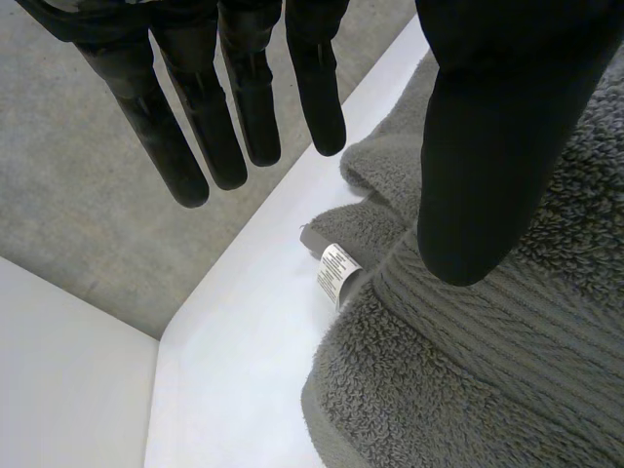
The depth gap between the spot at column 46, row 409 and the farther spot at column 115, row 214 is 8 inches.
Looking through the camera, the spot at column 252, row 294 is about 18 inches away.
Measured from the camera, the spot at column 5, row 366 is 16 inches away.
The spot at column 47, row 331 sits 19 inches from the camera.
Between the spot at column 244, row 235 and the spot at column 256, row 353, the one that lies farther from the camera is the spot at column 244, row 235.
